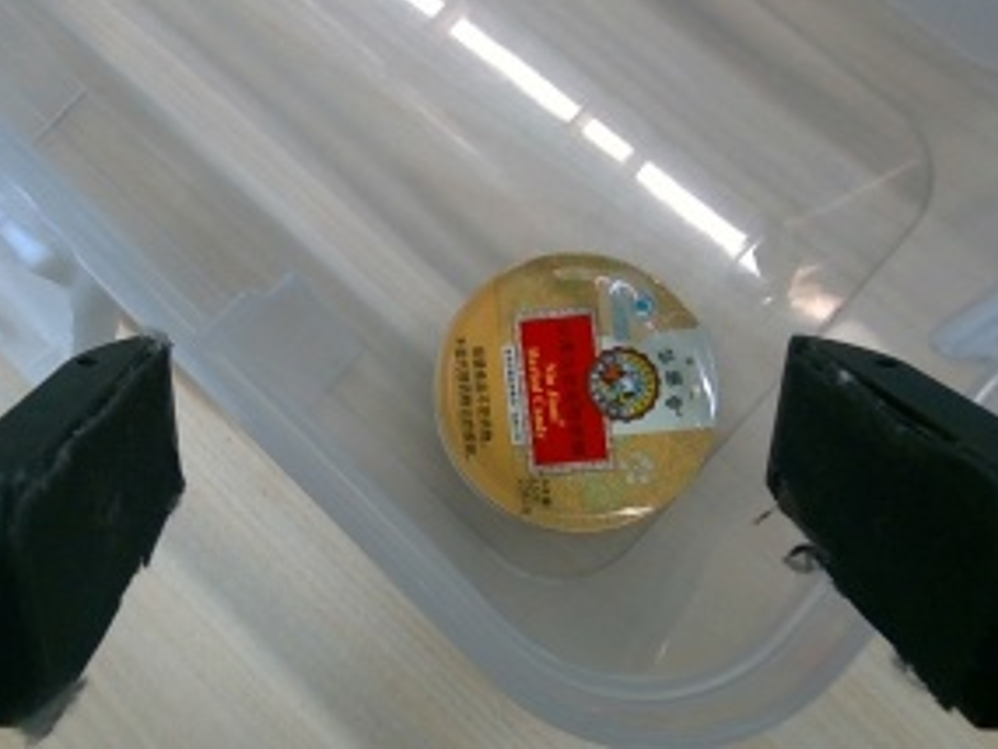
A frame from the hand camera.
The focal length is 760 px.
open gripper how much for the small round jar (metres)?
Maybe 0.066 meters.
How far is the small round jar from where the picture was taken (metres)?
About 0.183 meters from the camera.
